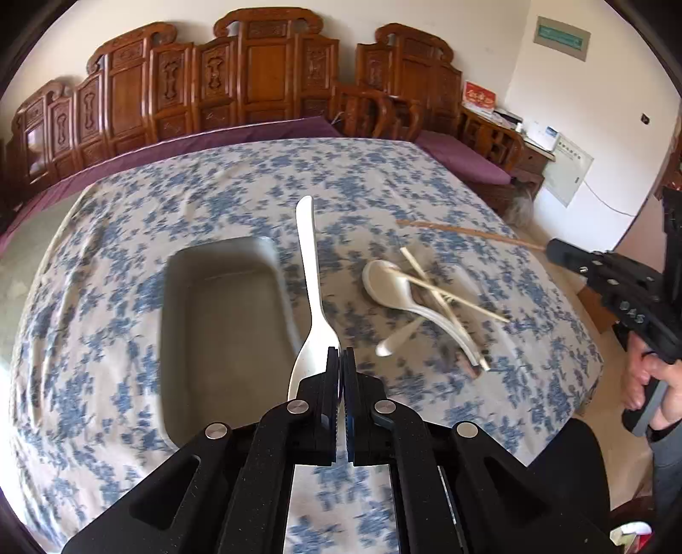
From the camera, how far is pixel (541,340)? 30.2 centimeters
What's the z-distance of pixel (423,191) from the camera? 50.7 centimeters
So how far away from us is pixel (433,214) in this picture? 45.4 centimeters
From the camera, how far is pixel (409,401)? 23.6 centimeters
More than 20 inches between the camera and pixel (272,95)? Yes
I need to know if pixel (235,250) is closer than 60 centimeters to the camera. Yes
